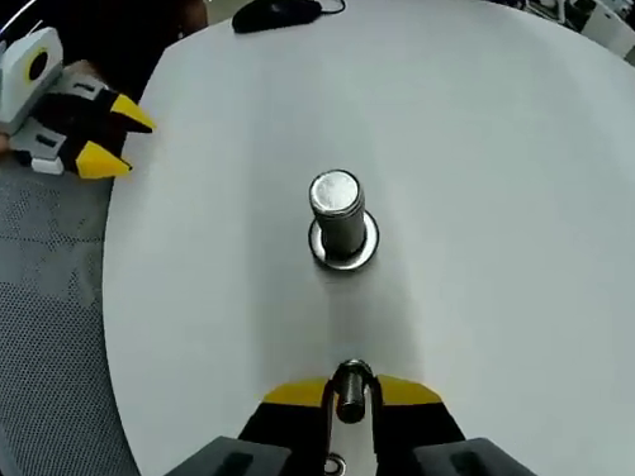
The stud at (340, 217) — depth in millimetres? No need to be exact. Just the number.

89

Quick sanity check: point (304, 355) more than 200 mm out from the camera?

no

please estimate depth for point (298, 41)
(Unit: millimetres) No need to be exact. Just the number.

229

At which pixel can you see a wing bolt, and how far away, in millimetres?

no wing bolt visible

Give the pixel coordinates of a slim metal bolt.

(352, 386)

